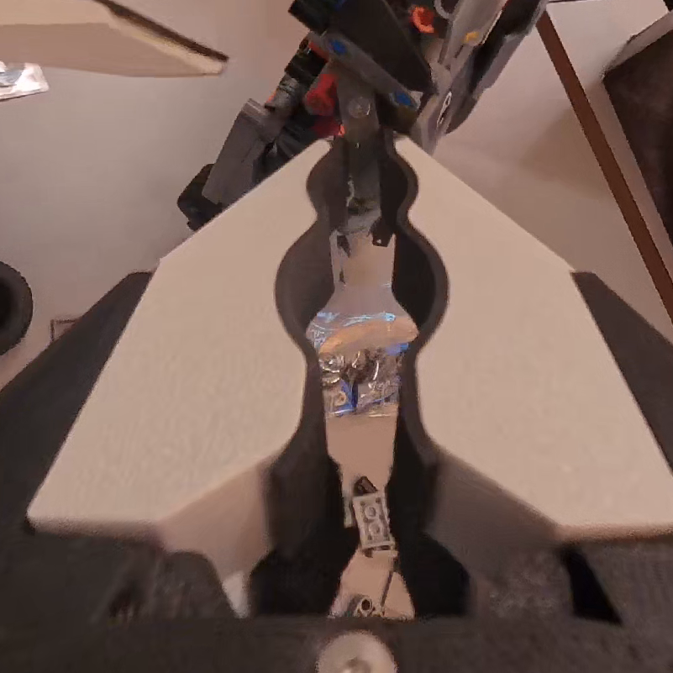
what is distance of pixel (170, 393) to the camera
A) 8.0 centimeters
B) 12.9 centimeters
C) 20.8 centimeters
A
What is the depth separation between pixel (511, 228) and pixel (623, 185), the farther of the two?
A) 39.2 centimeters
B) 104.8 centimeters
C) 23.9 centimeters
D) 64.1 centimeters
A
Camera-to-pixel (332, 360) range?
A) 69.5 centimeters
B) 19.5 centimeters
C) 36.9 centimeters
C
